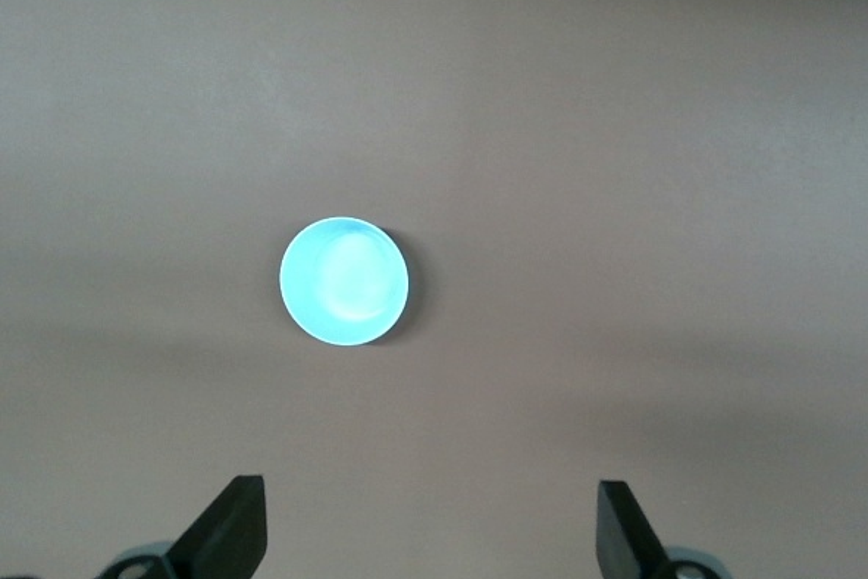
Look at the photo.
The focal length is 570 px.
Prompt: What's the fingertip-to-target distance if the target is the blue bowl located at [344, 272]? Use cm. Just the number.
Response: 41.8

